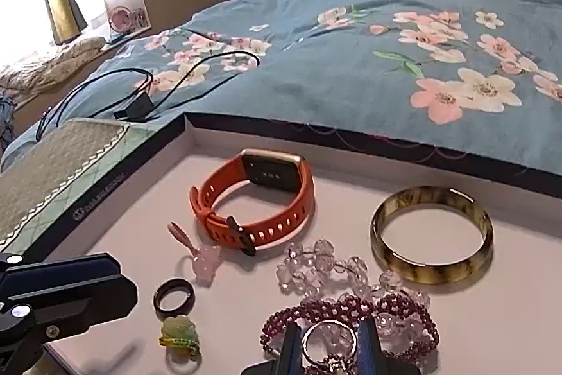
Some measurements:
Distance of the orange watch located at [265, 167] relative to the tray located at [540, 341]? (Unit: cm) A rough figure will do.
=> Approx. 17 centimetres
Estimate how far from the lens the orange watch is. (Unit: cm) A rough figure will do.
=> Approx. 23 centimetres
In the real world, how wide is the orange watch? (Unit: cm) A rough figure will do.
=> Approx. 7 centimetres
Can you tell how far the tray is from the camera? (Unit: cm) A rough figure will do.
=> Approx. 15 centimetres
